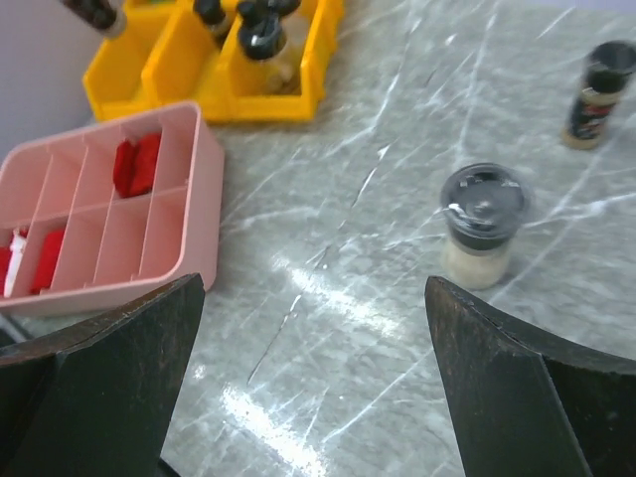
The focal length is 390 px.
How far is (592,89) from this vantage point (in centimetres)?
35.1

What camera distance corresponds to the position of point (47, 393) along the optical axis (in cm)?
6.9

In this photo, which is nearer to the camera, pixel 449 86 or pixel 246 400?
pixel 246 400

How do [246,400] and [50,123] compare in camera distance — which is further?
[50,123]

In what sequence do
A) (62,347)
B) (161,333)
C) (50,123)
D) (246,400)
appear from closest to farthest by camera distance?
(62,347) < (161,333) < (246,400) < (50,123)

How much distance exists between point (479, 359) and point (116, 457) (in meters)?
0.090

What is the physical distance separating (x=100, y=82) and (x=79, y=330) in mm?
642

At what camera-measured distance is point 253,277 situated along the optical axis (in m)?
0.455

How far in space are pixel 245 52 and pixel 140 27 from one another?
0.942ft

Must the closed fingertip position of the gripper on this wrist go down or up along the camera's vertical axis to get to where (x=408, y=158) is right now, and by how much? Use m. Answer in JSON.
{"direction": "up", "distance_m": 0.112}

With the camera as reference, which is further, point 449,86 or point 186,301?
point 449,86

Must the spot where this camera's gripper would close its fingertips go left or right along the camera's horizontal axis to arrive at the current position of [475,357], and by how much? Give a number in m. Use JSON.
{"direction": "right", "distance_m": 0.043}

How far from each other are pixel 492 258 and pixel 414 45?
1.167 feet

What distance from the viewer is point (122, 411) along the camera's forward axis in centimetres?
9.3

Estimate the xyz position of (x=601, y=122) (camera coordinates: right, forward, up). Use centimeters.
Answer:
(27.1, 38.0, 11.2)

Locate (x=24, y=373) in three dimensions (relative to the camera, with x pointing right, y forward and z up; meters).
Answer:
(-0.050, 0.064, -0.023)

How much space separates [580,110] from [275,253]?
0.349 m

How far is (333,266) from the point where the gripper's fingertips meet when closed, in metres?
0.286

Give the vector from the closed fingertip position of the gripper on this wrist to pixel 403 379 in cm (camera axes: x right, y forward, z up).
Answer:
(7.9, 21.9, -11.6)

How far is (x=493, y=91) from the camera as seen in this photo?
1.555ft

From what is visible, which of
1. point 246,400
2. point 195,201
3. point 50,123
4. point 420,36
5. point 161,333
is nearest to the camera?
point 161,333

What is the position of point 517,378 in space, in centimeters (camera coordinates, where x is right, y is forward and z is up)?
(3.8, 7.6, -2.8)

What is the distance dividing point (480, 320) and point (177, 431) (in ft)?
1.333

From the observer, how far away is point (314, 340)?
406 millimetres

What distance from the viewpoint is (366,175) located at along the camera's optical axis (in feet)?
1.548

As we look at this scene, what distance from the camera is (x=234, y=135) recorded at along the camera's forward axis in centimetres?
55.7

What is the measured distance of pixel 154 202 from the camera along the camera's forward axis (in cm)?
45.4
